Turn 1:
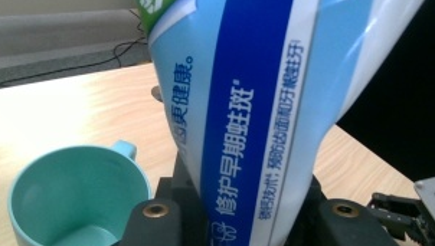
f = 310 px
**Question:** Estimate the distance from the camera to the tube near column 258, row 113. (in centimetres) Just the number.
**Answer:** 6.1

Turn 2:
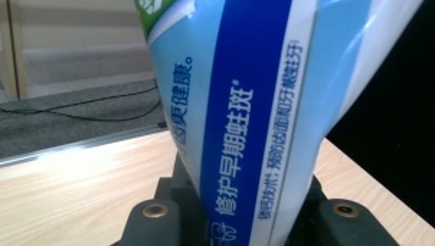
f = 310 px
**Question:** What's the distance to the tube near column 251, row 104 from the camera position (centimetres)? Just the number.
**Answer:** 6.1

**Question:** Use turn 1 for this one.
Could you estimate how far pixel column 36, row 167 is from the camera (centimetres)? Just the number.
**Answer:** 20.1

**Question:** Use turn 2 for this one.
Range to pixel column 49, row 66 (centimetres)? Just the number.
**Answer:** 163.7

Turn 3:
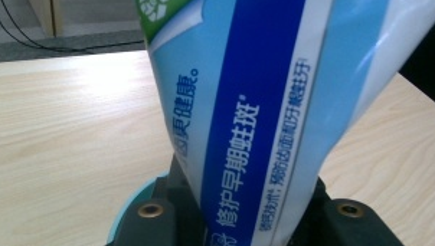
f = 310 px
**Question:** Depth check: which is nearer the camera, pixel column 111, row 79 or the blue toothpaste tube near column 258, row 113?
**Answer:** blue toothpaste tube near column 258, row 113

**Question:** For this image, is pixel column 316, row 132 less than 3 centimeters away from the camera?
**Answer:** No

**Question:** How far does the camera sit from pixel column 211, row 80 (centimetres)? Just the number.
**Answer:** 6.1

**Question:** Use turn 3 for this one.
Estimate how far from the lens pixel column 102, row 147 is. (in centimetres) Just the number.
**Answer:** 25.5

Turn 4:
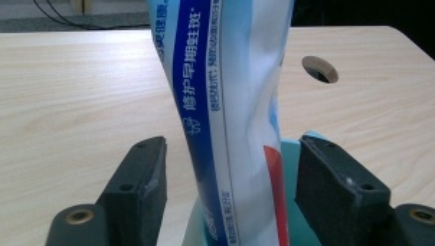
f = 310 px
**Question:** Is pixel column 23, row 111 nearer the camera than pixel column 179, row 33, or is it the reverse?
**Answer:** pixel column 179, row 33

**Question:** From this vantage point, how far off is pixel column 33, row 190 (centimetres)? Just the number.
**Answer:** 19.4

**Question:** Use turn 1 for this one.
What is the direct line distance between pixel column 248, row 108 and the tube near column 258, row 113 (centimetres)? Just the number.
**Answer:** 0.2

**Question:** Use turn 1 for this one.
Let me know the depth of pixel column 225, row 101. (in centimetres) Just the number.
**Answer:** 6.1

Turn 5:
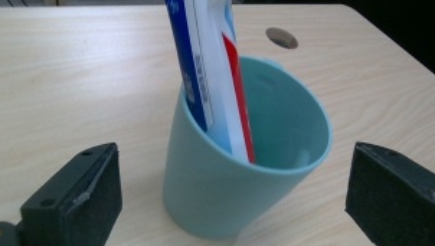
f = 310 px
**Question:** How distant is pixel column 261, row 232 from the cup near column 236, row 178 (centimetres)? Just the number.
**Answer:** 10.6

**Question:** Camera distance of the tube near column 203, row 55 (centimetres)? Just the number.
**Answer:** 13.8

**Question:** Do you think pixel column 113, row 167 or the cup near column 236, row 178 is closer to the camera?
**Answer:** pixel column 113, row 167

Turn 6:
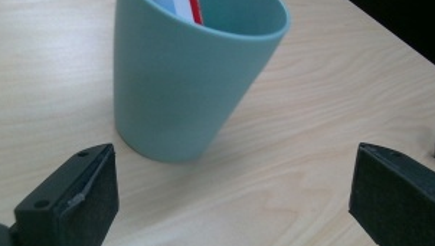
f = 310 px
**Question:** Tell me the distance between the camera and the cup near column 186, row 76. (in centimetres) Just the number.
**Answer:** 14.3

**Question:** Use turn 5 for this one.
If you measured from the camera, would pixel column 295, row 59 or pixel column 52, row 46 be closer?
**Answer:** pixel column 52, row 46

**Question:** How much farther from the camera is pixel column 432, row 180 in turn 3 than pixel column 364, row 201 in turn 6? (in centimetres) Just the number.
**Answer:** 26.2

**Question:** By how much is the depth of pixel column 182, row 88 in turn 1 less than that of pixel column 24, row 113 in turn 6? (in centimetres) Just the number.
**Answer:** 12.5

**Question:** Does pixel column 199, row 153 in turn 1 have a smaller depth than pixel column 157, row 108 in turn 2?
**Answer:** Yes

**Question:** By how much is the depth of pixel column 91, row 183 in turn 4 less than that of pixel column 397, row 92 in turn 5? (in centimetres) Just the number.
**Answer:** 24.0

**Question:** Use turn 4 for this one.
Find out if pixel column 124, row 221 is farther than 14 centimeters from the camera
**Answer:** No

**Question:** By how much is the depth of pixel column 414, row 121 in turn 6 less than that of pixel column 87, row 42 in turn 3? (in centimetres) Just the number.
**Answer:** 105.2

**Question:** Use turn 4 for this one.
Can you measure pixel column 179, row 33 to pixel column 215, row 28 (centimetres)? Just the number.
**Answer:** 1.0

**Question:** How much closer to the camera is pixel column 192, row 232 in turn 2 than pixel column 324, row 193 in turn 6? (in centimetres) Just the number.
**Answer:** 15.6

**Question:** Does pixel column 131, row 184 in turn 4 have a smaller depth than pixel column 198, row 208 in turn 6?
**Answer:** Yes

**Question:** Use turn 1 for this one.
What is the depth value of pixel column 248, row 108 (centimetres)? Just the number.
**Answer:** 6.1

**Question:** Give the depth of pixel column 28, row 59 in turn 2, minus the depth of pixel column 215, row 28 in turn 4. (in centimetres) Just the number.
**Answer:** 153.4

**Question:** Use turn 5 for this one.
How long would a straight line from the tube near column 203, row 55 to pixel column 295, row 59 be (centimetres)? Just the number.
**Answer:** 31.0

